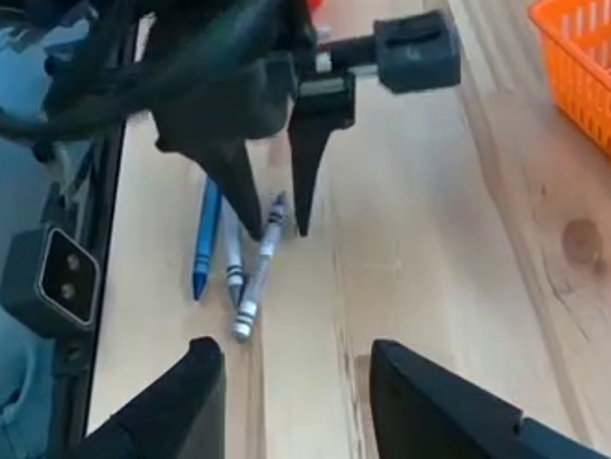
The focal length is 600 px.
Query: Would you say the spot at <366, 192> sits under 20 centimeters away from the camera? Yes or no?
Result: No.
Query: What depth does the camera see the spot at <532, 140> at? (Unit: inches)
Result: 12.9 inches.
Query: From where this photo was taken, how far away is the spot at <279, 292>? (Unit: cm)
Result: 31.2 centimeters.
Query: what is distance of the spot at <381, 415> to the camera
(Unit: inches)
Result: 3.8 inches.
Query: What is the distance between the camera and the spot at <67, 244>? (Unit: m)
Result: 0.313 meters.
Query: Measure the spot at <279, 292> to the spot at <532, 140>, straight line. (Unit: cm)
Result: 15.4 centimeters.
